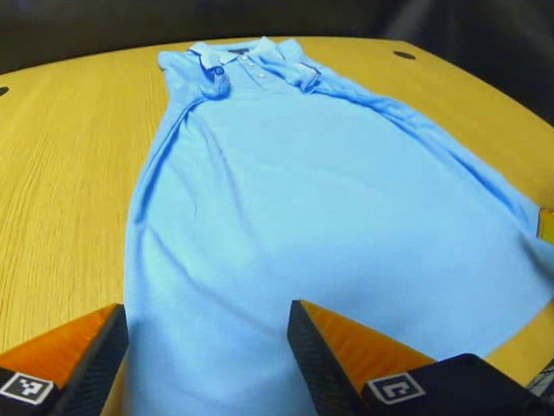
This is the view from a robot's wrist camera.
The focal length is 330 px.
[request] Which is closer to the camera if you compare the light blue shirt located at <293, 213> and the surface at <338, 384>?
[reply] the surface at <338, 384>
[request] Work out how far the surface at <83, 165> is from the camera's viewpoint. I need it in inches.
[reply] 9.4 inches
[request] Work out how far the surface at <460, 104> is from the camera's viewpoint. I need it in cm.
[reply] 42.2 centimetres
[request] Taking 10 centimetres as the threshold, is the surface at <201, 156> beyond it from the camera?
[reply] yes
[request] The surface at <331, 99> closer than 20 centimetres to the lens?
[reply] no
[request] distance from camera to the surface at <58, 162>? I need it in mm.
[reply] 238 millimetres
